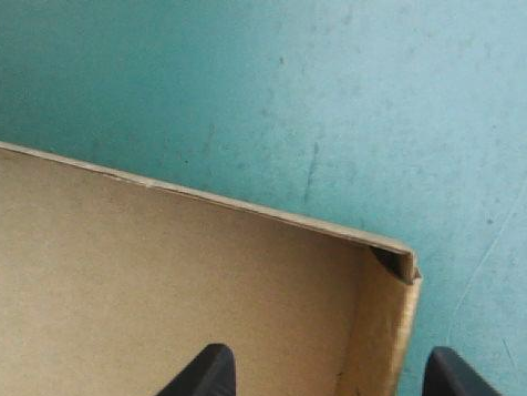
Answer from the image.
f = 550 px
Q1. In order to align with the box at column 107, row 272, should the arm translate left or right?
A1. left

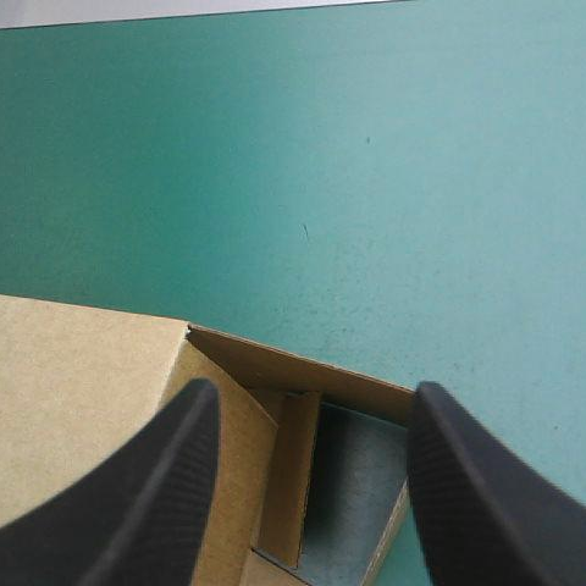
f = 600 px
Q2. In order to align with the box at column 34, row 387, should the arm translate left or right?
A2. left

